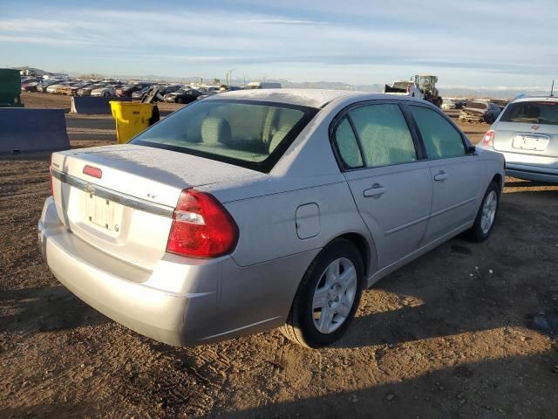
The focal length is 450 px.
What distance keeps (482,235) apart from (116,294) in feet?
13.7

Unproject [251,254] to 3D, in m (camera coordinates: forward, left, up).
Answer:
(2.30, 0.14, -0.23)

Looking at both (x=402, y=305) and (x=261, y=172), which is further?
(x=402, y=305)

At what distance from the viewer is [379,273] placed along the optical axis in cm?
341

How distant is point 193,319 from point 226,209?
1.84 feet

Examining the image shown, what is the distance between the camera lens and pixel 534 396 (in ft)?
8.59

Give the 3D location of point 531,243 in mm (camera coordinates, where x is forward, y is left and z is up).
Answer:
(5195, -2895, -395)

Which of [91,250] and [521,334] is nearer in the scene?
[91,250]

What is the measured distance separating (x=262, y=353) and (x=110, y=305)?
41.9 inches

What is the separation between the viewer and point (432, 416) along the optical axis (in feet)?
8.01

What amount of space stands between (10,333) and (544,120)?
7885mm

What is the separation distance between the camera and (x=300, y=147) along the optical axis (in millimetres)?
2750

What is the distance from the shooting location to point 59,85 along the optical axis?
5159 cm

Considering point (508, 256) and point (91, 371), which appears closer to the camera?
point (91, 371)

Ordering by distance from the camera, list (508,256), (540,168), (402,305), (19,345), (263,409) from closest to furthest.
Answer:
(263,409) < (19,345) < (402,305) < (508,256) < (540,168)

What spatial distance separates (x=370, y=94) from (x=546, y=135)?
199 inches

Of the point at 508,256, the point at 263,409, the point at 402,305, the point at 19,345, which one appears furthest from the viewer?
the point at 508,256

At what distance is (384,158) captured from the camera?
11.1 ft

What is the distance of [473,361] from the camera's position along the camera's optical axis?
2.94 meters

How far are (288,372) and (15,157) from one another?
8.80 metres

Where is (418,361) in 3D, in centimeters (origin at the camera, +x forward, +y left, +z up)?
(292, -90, -98)

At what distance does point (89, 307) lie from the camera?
3363 millimetres

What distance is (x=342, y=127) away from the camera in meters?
3.06
